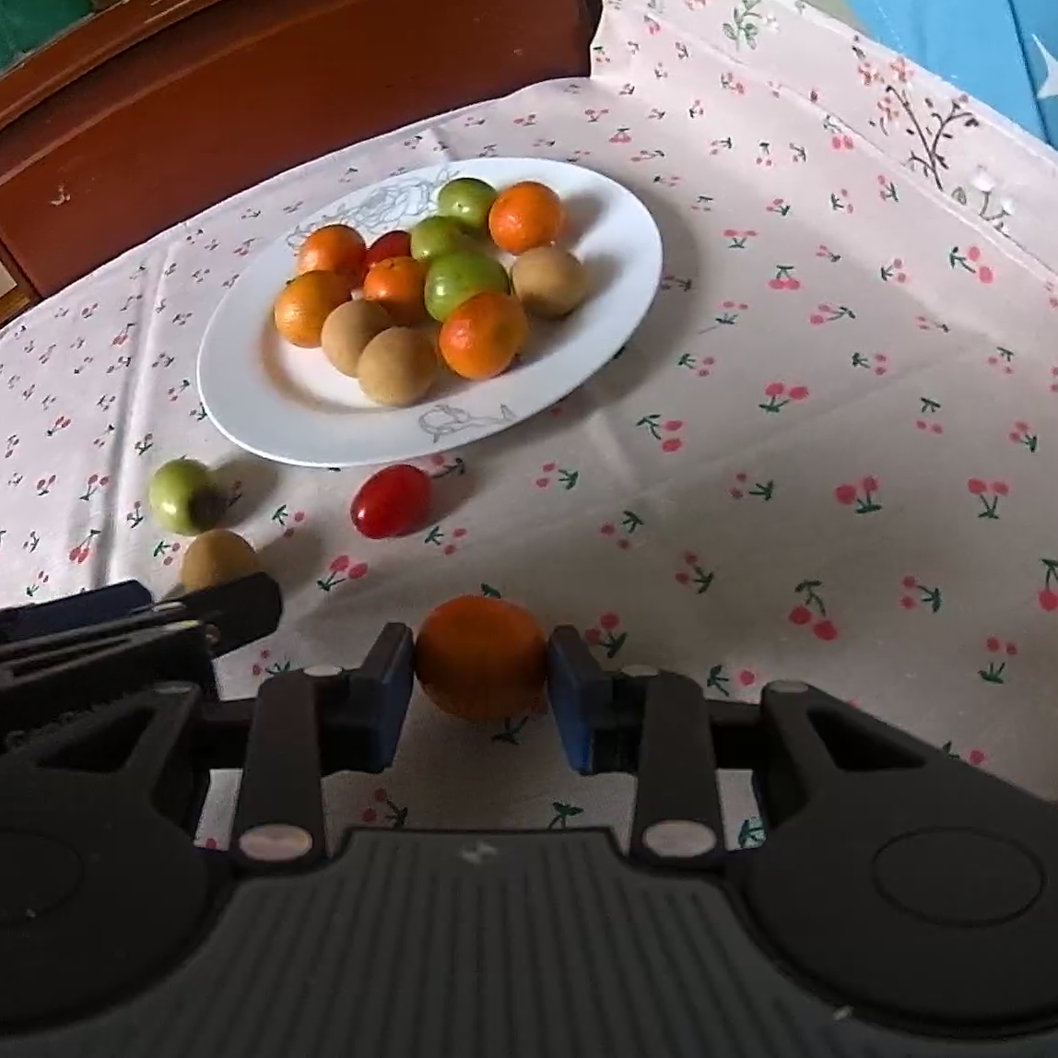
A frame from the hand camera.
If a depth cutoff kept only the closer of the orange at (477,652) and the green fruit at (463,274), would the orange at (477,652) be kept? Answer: Yes
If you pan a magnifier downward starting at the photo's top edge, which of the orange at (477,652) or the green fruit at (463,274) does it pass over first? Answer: The green fruit
